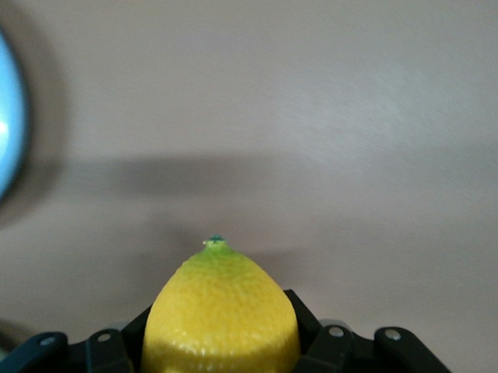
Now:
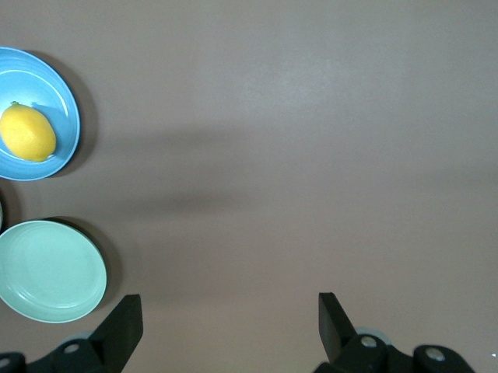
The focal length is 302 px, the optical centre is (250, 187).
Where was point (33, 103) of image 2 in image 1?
out of view
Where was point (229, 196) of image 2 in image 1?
[334, 295]
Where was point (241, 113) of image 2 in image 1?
[377, 114]
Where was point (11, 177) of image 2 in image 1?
out of view
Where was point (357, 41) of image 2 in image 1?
out of view
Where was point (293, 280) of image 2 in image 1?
out of view
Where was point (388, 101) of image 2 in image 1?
out of view
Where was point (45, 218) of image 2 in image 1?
out of view
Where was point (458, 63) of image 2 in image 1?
out of view
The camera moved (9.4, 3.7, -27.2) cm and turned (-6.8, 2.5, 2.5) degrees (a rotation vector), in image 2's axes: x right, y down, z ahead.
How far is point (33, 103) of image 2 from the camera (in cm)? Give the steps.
In image 1: out of view, so can't triangulate
Depth by eye ≈ 46.5 cm
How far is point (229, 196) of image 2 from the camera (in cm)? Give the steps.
In image 1: (334, 295)
Lens distortion: small
Without the rotation = (334, 295) rotated by (6.8, -2.5, -2.5) degrees = (321, 252)
Disparity in x = 321 - 229 = 92 px
Pixels from centre = 321 - 250 = 71 px
Depth = (focal length × move right - pixels from centre × move ahead) / disparity = (302 × 9.4 - 71 × (-27.2)) / 92 = (2838.8 - (-1931.2)) / 92 = 4770 / 92 = 51.8 cm
